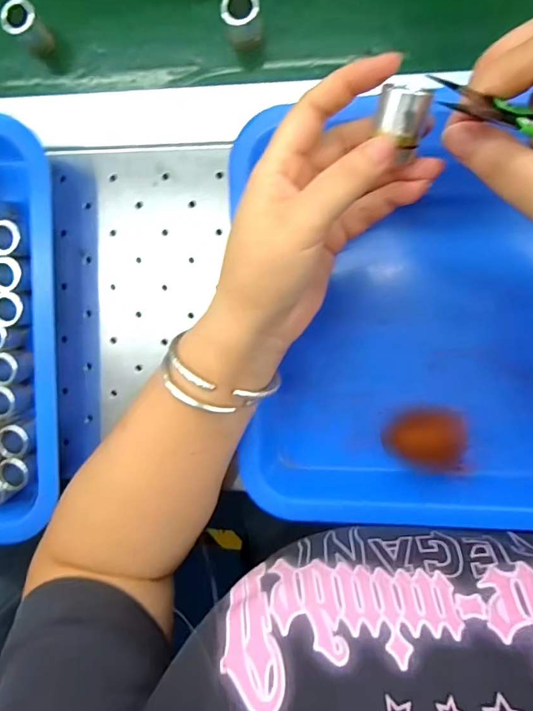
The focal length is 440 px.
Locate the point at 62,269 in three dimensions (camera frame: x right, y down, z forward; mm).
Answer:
(-151, -65, 312)

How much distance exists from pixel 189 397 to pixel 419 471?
168mm

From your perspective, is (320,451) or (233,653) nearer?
(233,653)

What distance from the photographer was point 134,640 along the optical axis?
0.24 meters

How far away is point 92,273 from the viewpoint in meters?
0.34

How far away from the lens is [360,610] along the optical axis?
22.8 cm

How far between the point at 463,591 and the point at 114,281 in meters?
0.28

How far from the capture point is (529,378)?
0.29m

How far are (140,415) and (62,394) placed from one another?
0.10 metres

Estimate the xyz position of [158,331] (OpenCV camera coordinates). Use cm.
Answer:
(-7.9, -1.8, 31.5)

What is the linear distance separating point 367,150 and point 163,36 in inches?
8.09

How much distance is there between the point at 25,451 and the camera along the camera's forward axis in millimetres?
305

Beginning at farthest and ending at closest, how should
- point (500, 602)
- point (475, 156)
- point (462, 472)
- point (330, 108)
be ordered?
point (462, 472) > point (500, 602) > point (330, 108) > point (475, 156)

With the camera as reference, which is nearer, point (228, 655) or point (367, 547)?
point (228, 655)

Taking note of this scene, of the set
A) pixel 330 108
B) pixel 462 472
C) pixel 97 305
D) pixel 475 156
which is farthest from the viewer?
pixel 97 305

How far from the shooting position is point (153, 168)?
11.79 inches

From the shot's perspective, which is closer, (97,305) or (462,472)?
(462,472)

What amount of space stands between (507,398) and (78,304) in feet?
1.01

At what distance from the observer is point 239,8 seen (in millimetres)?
260

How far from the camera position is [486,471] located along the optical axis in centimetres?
29.3

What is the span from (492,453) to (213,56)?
327 mm

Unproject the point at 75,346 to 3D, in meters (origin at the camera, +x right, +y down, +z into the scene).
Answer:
(-0.149, -0.008, 0.331)

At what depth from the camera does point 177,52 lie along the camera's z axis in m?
0.29
